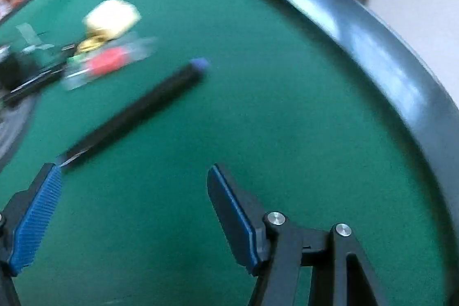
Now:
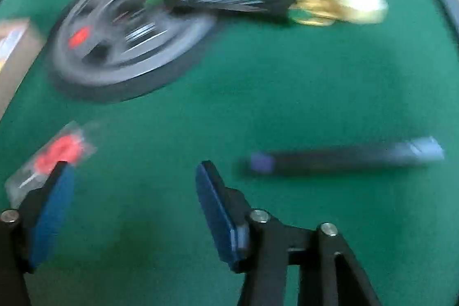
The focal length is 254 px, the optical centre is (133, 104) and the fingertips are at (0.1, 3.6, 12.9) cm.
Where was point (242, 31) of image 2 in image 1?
[50, 91]
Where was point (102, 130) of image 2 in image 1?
out of view
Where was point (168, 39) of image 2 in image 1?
[11, 124]
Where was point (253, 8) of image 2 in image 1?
[51, 72]
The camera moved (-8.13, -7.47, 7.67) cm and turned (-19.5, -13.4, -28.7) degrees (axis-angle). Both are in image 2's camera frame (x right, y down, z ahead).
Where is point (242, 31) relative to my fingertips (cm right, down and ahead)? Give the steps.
Same point in image 1: (50, 91)
Lens distortion: too large to triangulate
Depth by eye ≈ 19.1 cm
Right of the camera ≈ 9.1 cm
Down from the camera ≈ -6.1 cm
From the fingertips = (right, down, depth) − fingertips = (9.1, -6.1, 19.1) − (0.1, 3.6, 12.9) = (9.0, -9.7, 6.2) cm
Is that point where the fingertips would close? no
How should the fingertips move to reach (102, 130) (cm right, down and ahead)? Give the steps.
Same point in image 1: out of view, so can't triangulate
Depth by eye ≈ 20.2 cm
Right of the camera = (x − centre x) × depth / focal length = (102 − 133) × 20.2 / 254 = -2.5 cm
Down from the camera = (y − centre y) × depth / focal length = (130 − 104) × 20.2 / 254 = 2.1 cm
From the fingertips = (right, down, depth) − fingertips = (-2.5, 2.1, 20.2) − (0.1, 3.6, 12.9) = (-2.6, -1.5, 7.3) cm
Is that point where the fingertips would close? no
